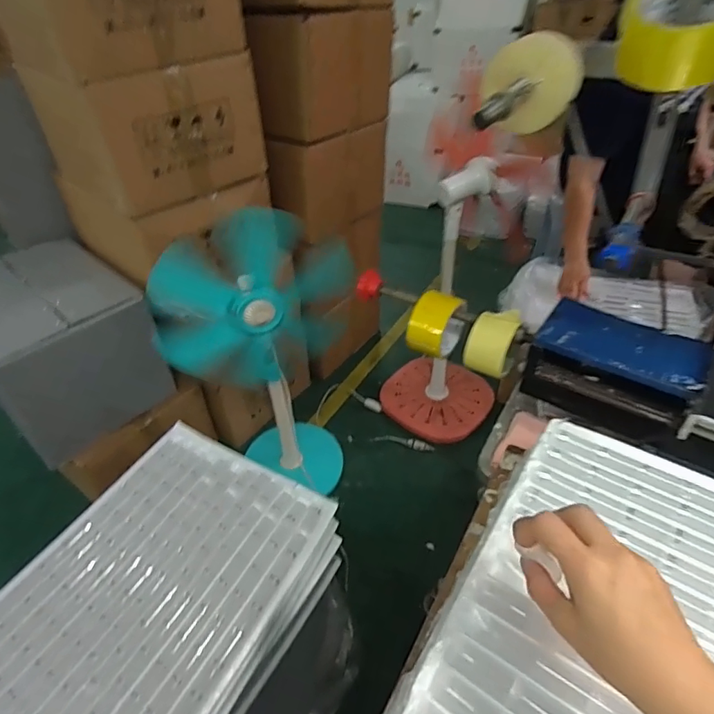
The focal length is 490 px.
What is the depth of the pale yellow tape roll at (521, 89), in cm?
44.4
